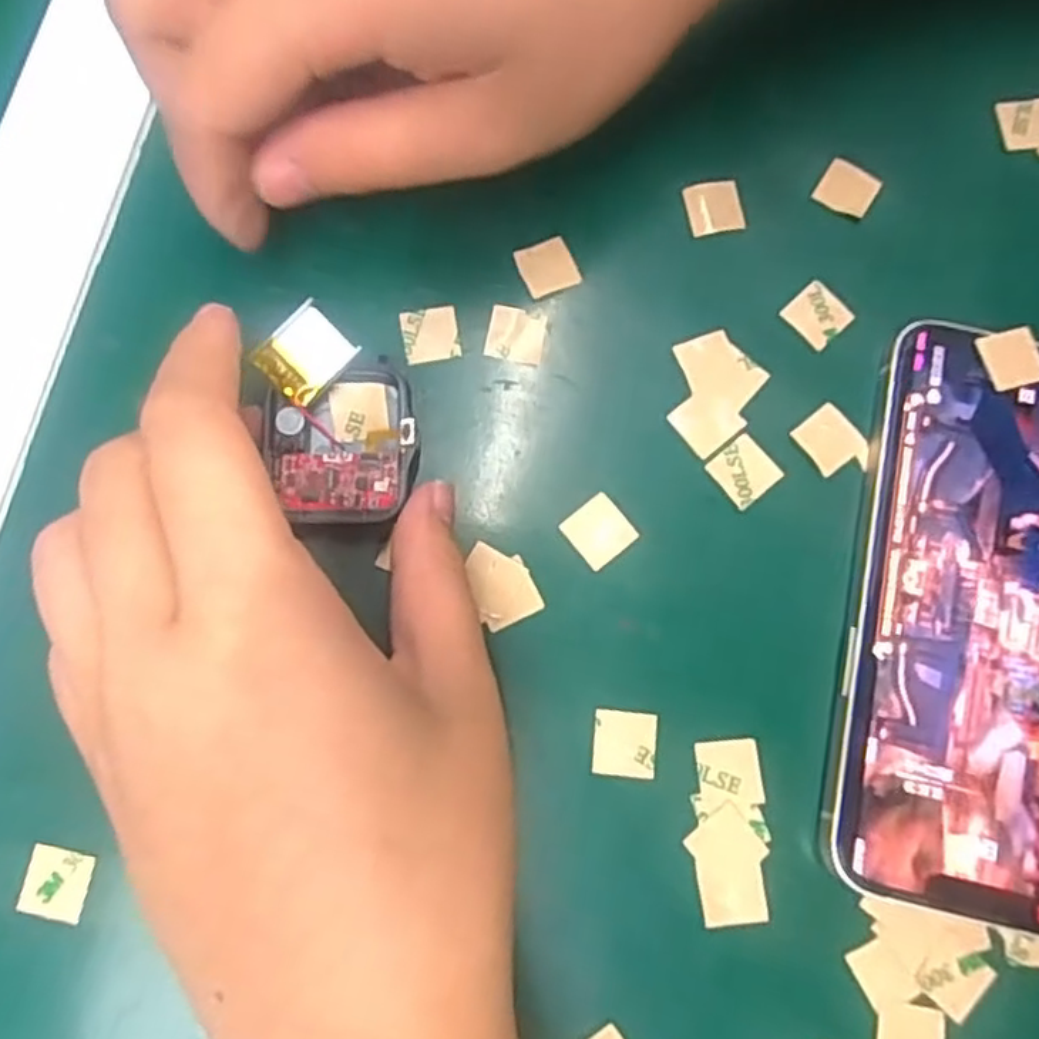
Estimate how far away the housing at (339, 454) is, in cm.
22.1
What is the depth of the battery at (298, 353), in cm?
21.7
